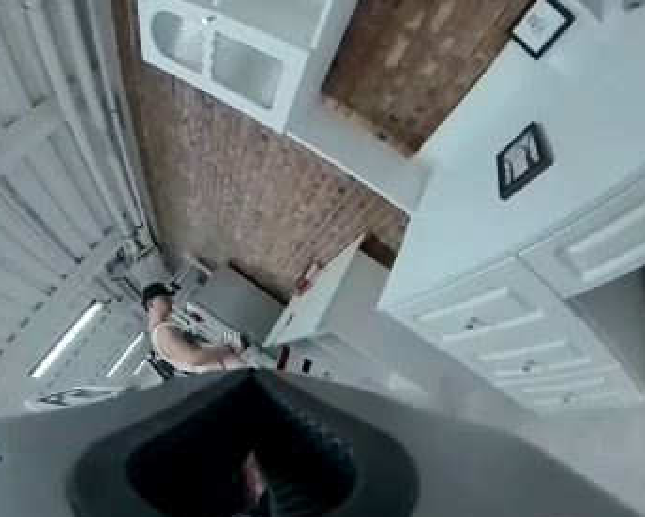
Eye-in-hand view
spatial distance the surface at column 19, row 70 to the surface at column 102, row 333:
4.500 m
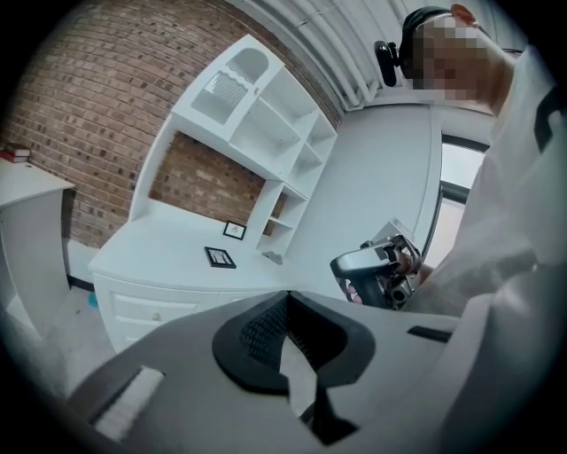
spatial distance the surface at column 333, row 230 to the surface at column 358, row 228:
0.221 m
